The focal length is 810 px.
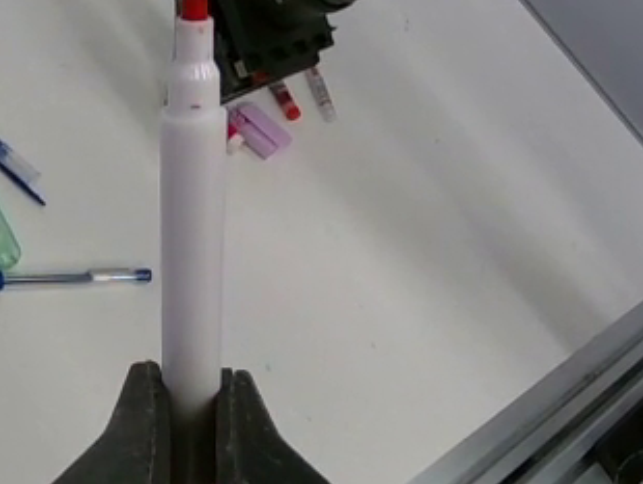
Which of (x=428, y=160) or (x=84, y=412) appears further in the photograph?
(x=428, y=160)

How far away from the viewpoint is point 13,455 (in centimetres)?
36.4

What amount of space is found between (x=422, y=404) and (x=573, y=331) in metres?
0.163

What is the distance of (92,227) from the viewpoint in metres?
0.452

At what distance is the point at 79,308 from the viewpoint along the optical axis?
421 mm

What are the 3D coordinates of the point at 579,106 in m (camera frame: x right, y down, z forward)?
(0.232, -0.122, 0.779)

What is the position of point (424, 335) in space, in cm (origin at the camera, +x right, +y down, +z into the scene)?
(6.5, 6.1, 53.5)

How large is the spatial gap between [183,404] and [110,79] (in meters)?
0.432

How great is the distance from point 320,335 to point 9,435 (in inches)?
7.74

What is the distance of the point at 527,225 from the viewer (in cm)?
64.9

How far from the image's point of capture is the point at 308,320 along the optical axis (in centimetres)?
49.4

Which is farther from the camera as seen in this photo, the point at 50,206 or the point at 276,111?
the point at 276,111

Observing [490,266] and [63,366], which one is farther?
[490,266]

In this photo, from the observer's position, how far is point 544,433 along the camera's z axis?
0.548 m

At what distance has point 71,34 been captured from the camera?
0.520 metres

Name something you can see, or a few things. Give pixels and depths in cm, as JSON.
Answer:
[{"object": "white marker", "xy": [191, 231], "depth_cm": 10.6}]

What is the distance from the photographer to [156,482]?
0.290 ft

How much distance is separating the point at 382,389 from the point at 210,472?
0.413 m
